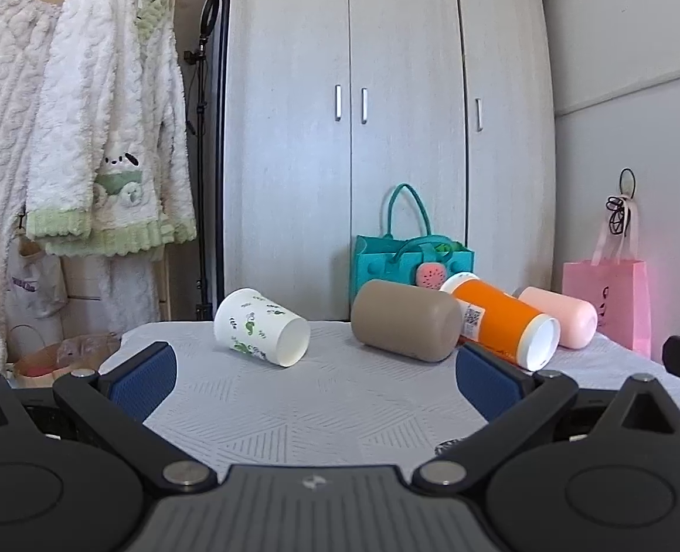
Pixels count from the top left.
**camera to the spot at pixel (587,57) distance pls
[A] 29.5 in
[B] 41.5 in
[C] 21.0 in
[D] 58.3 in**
B

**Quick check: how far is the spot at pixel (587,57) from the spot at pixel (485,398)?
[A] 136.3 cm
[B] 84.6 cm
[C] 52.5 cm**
A

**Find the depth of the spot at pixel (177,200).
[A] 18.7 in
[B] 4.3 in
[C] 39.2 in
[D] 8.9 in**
C

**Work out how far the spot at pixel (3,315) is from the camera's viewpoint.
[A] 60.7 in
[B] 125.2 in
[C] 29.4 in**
C

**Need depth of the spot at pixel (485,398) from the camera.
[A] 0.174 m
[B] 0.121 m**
B

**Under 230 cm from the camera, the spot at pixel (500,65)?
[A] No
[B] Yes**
B

